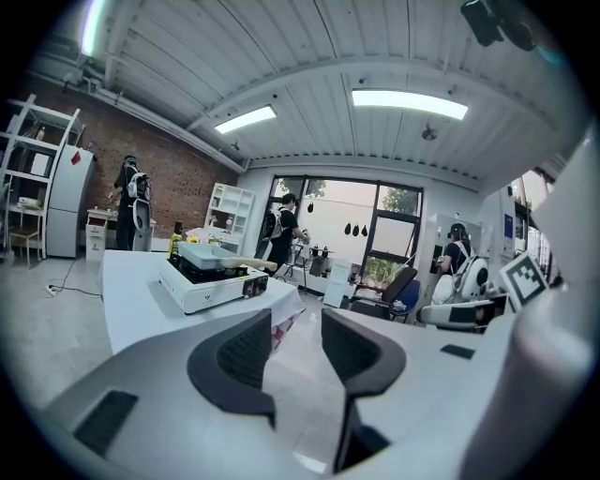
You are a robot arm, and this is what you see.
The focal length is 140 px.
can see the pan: Yes.
